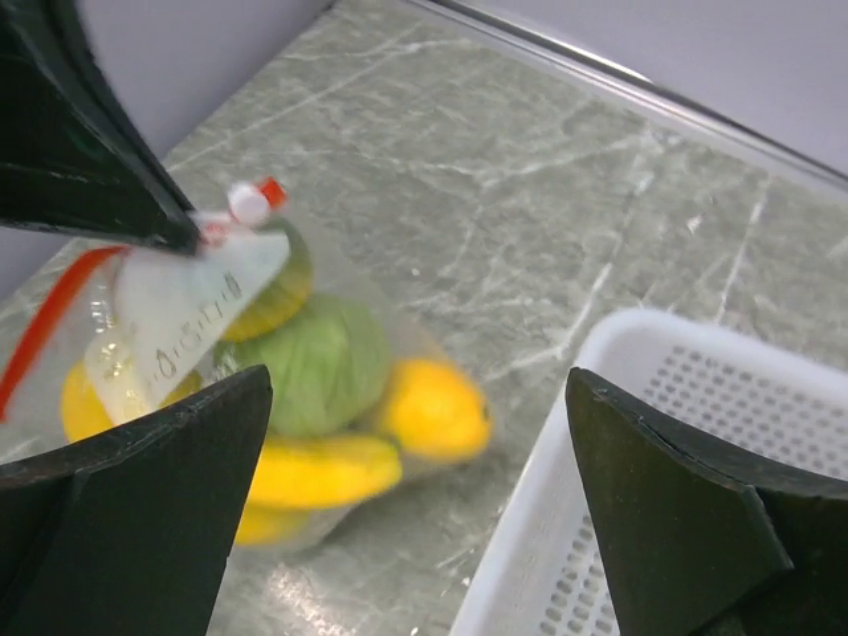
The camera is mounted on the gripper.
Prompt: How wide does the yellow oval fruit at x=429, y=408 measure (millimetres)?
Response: Approx. 67 mm

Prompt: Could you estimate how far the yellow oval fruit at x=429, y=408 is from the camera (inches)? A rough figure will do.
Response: Approx. 12 in

